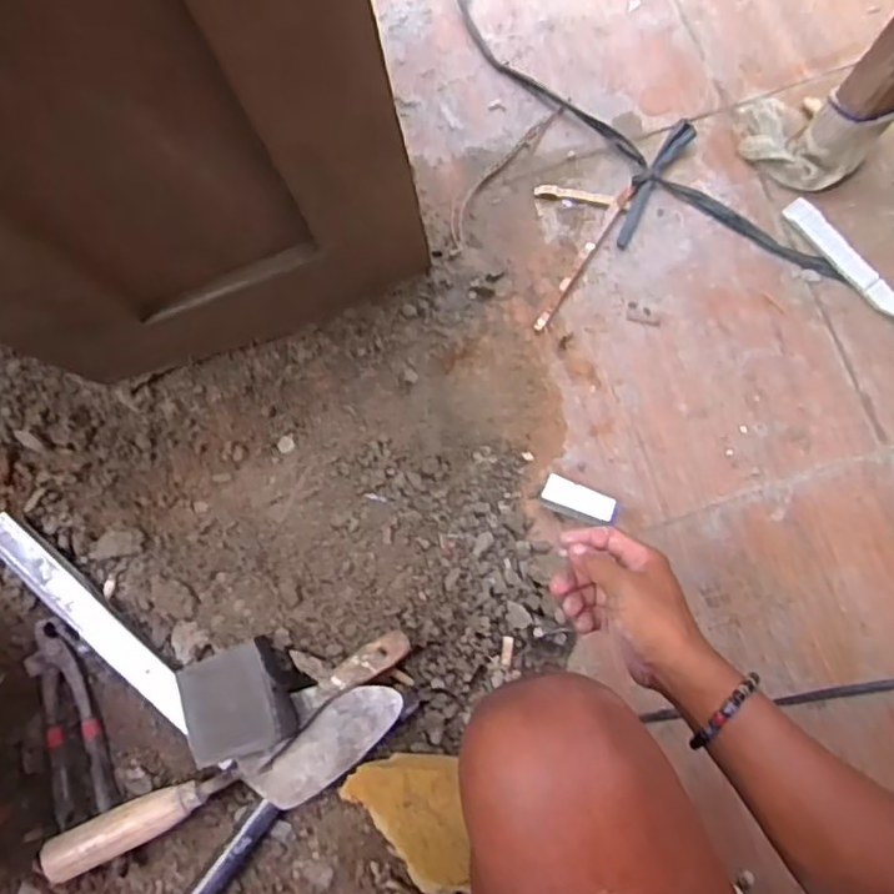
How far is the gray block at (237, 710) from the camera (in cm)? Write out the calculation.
Opposite edges: (184, 719), (288, 684)
Actual size ≈ 9.0 cm
Size in the image = sqrt((288 - 184)^2 + (719 - 684)^2) = 110 px
Focal length ≈ 760 px
Distance from the camera = focal length * actual size / size in the image = 760 * 9.0 / 110 = 62.2 cm
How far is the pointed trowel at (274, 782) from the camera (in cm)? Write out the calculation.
Opposite edges: (53, 883), (404, 705)
Actual size ≈ 32.9 cm
Size in the image = sqrt((404 - 53)^2 + (883 - 705)^2) = 394 px
Distance from the camera = focal length * actual size / size in the image = 760 * 32.9 / 394 = 63.5 cm
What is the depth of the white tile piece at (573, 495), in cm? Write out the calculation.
Opposite edges: (542, 487), (615, 517)
Actual size ≈ 7.7 cm
Size in the image = sqrt((615 - 542)^2 + (517 - 487)^2) = 79 px
Distance from the camera = focal length * actual size / size in the image = 760 * 7.7 / 79 = 74.1 cm
